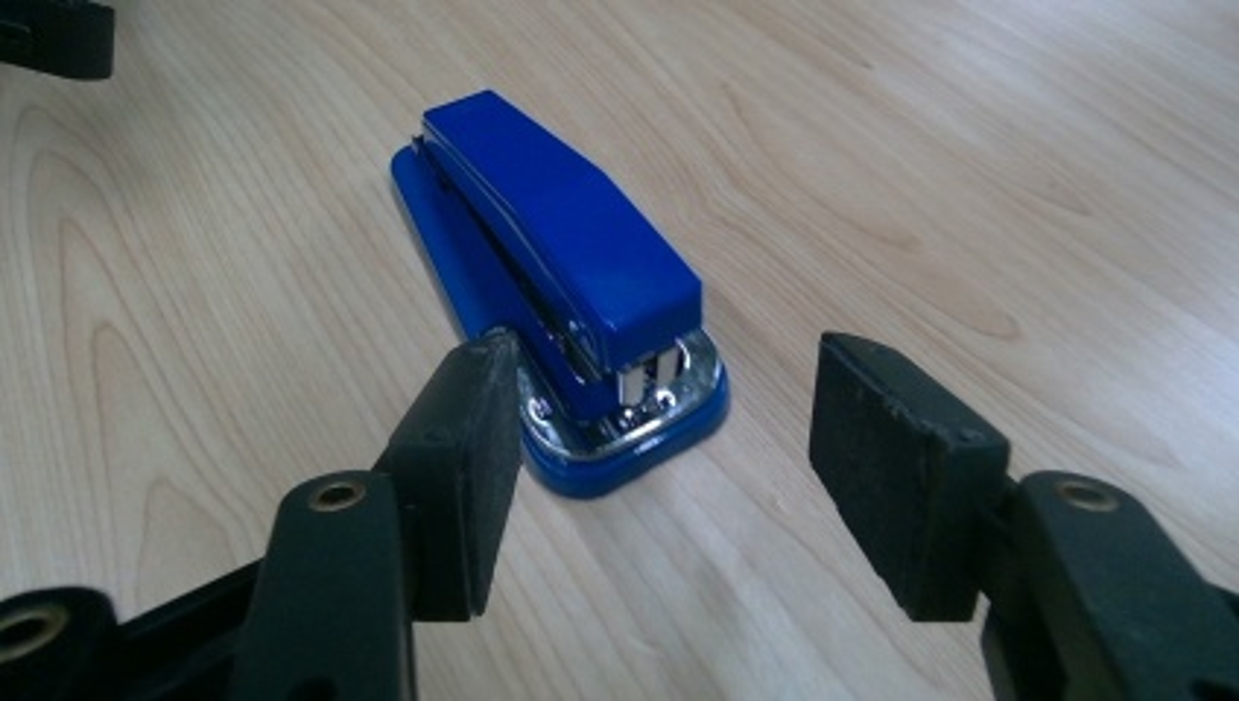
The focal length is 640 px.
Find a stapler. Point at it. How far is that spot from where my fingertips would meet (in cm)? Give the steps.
Where the fingertips would meet: pixel (668, 387), depth ≈ 11.2 cm
Stapler: pixel (556, 267), depth ≈ 12.8 cm
Ahead = object depth - fingertip depth = 12.8 - 11.2 = 1.6 cm
Right of the fingertips ≈ -2.1 cm
Down from the fingertips ≈ -2.3 cm
Distance = √(ahead² + right² + down²) = √(1.6² + (-2.1)² + (-2.3)²) = 3.5 cm
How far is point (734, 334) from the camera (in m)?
0.19
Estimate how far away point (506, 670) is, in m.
0.14
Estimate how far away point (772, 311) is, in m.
0.19
